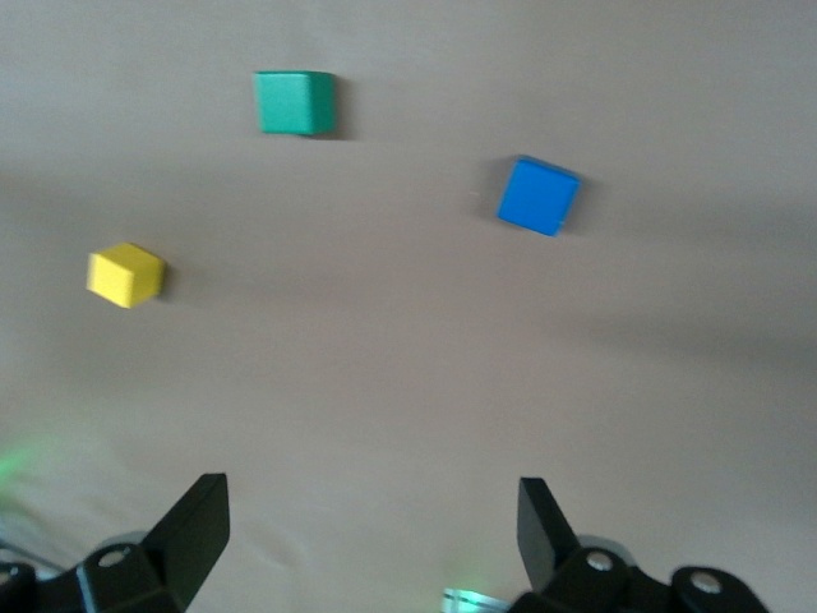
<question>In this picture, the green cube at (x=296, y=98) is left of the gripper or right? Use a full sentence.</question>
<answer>From the hand's current position, the green cube at (x=296, y=98) is to the left.</answer>
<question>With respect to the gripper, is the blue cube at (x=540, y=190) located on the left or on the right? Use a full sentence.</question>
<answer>Relative to the end effector, the blue cube at (x=540, y=190) falls on the right.</answer>
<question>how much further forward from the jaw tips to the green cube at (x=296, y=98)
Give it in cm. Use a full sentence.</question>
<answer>Moving straight along its axis, the tool tip reaches the level of the green cube at (x=296, y=98) after 26.9 centimeters.</answer>
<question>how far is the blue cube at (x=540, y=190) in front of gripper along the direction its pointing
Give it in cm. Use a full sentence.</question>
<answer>The axial distance from the jaws to the blue cube at (x=540, y=190) is 24.2 centimeters.</answer>
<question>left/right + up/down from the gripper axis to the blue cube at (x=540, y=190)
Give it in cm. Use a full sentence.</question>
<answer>The in-plane displacement from the gripper axis to the blue cube at (x=540, y=190) amounts to 11.5 centimeters to the right and 12.6 centimeters up.</answer>
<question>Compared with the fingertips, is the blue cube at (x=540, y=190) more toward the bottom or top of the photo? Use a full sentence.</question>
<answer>The blue cube at (x=540, y=190) is nearer the top of the photo than the fingertips.</answer>
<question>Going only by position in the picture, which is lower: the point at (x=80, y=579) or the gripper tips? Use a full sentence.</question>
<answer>In the picture, the point at (x=80, y=579) appears lower than the gripper tips.</answer>
